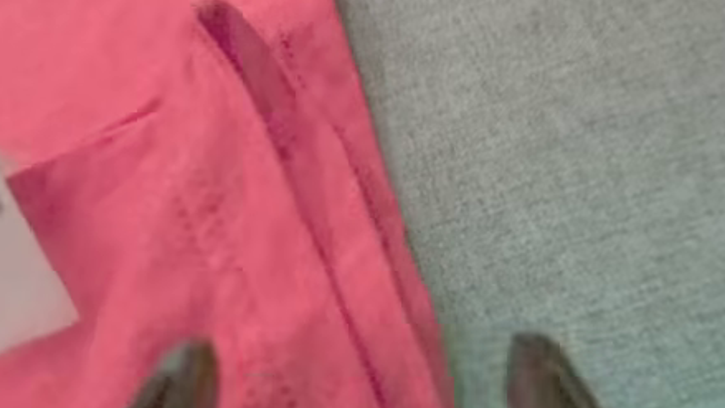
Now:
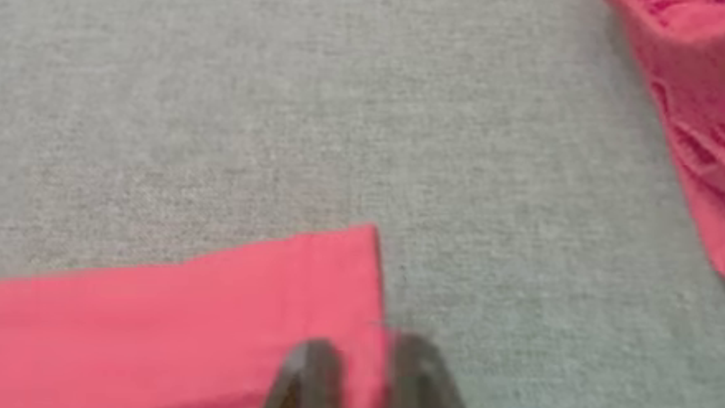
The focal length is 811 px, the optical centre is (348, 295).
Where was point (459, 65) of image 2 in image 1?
out of view
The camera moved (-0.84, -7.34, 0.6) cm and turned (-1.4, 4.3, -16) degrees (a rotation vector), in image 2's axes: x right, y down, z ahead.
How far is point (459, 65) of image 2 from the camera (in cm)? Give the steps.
Same point in image 1: out of view, so can't triangulate
Estimated depth ≈ 21.3 cm
